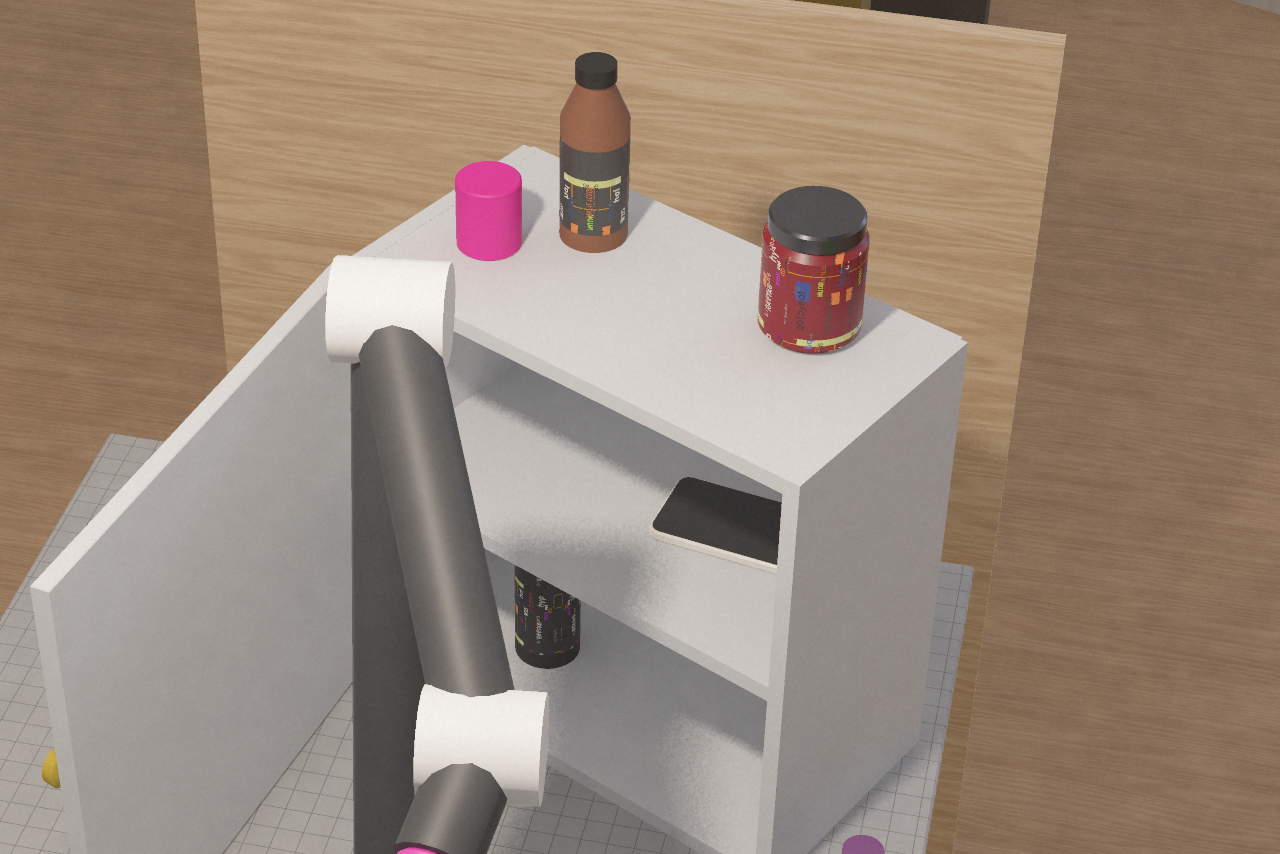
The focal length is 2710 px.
shallower of the jar seen at column 813, row 269 and the point at column 797, row 72	The jar seen at column 813, row 269
the cylinder seen at column 488, row 210 observed depth	1.94 m
the bottle seen at column 594, row 158 z distance from camera	1.93 m
closer one (the point at column 1023, row 504, the point at column 755, row 236)	The point at column 755, row 236
